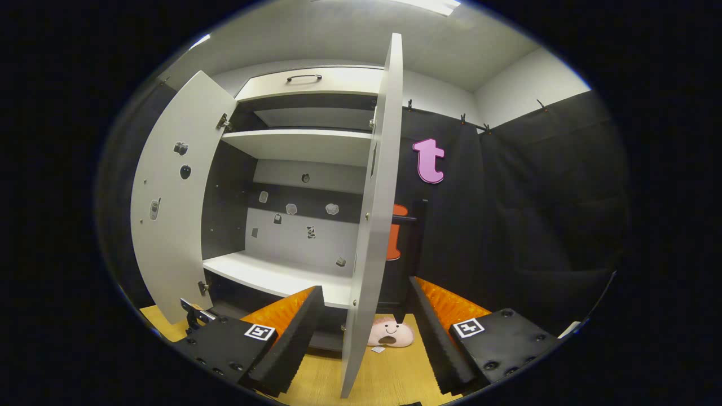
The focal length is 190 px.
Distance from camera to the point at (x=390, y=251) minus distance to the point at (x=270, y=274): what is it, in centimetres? 41.7
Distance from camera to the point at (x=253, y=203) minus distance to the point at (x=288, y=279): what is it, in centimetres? 22.0
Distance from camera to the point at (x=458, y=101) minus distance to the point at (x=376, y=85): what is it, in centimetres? 123.0
